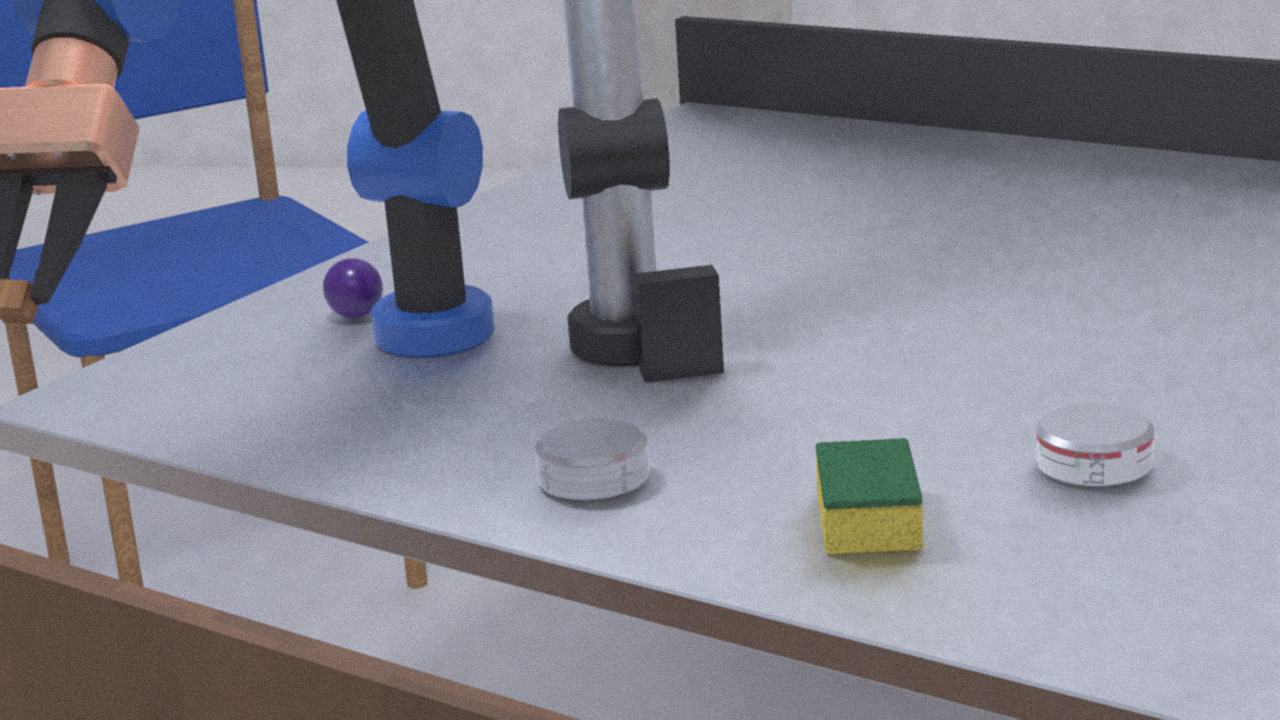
As seen in the photo, which lies farther from the camera: the surface at (x=927, y=15) or the box at pixel (x=678, y=323)?
surface at (x=927, y=15)
Say how much deeper the surface at (x=570, y=314) sits than the can at pixel (x=592, y=460). (in centimeters)
30
Could you tell me how far apart the can at pixel (x=592, y=460) and the surface at (x=105, y=207) really are? (in centimeters)
334
